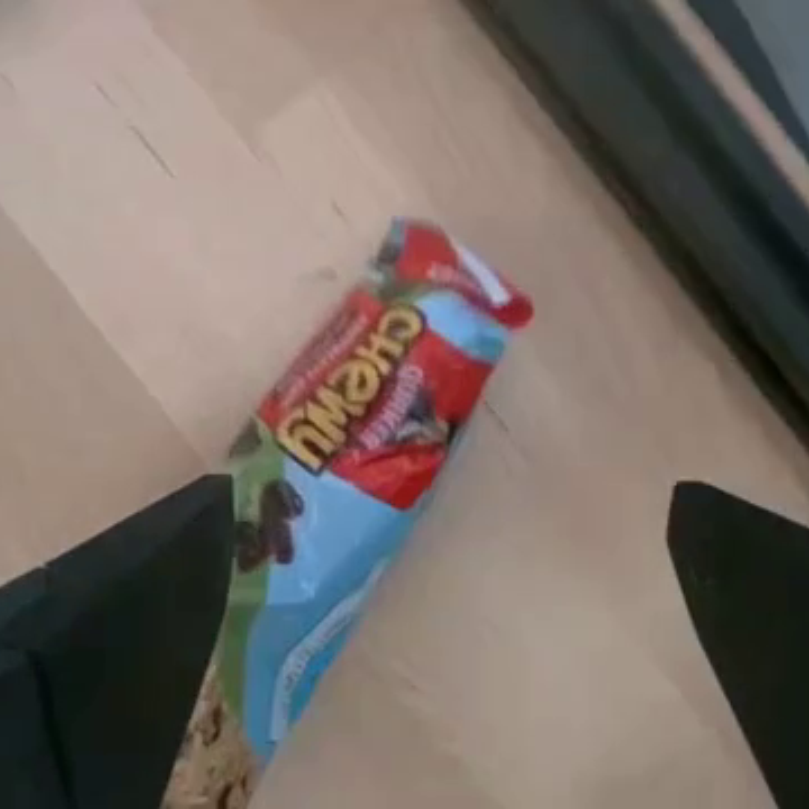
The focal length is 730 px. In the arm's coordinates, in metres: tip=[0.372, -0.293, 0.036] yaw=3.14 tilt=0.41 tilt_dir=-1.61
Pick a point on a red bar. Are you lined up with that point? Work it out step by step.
Red bar: pixel (374, 423)
Where the gripper would land: (438, 500)
Error right in the image ≈ -0.013 m
Error up in the image ≈ 0.015 m
Image right, in the arm's axes = (cos(yaw), sin(yaw)) = (cos(3.14), sin(3.14)) = (-1.000, 0.002)
Image up, in the arm's axes = (-sin(yaw), cos(yaw)) = (-0.002, -1.000)
Move = error right × image right + error up × image up = -0.013 × (-1.000, 0.002) + 0.015 × (-0.002, -1.000) = (0.013, -0.015) m
New position = tip + move = (0.372, -0.293) + (0.013, -0.015) = (0.385, -0.308) m
Length of the move = √(0.013² + (-0.015)²) = 0.01985 m
Lined up (within 0.02 m)? 0.01985 < 0.02, so yes
